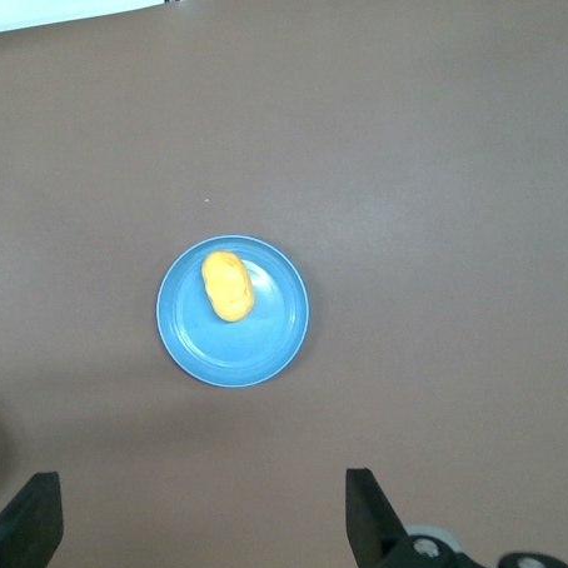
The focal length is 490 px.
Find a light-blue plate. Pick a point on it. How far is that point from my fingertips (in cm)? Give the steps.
Where the fingertips would meet: at (203, 478), depth ≈ 16.4 cm
Light-blue plate: at (242, 353), depth ≈ 64.2 cm
Forward = object depth − fingertip depth = 64.2 − 16.4 = 47.8 cm
Right of the fingertips ≈ 1.9 cm
Down from the fingertips ≈ 0.8 cm
Straight-line distance = √(forward² + right² + down²) = √(47.8² + 1.9² + 0.8²) = 47.8 cm
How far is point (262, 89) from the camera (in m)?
0.633
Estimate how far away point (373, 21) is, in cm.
61.9
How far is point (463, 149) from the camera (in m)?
0.618
